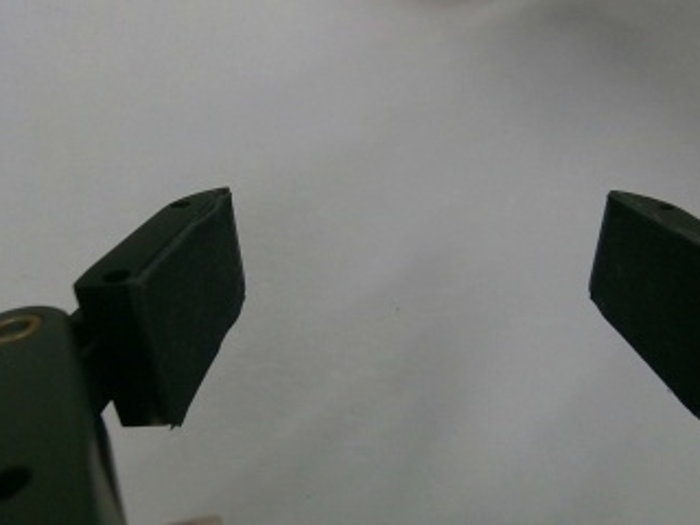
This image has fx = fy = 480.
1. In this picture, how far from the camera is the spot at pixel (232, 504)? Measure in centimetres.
About 14.9cm from the camera.
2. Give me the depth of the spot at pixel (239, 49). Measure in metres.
Around 0.254m.
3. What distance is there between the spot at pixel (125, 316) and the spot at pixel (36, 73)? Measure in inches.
Somewhere around 9.1in.
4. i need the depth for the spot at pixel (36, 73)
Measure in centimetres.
Close to 24.3cm.
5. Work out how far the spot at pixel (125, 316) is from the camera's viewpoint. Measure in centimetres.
I'd estimate 7.2cm.
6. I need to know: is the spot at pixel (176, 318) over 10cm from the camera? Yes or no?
No.
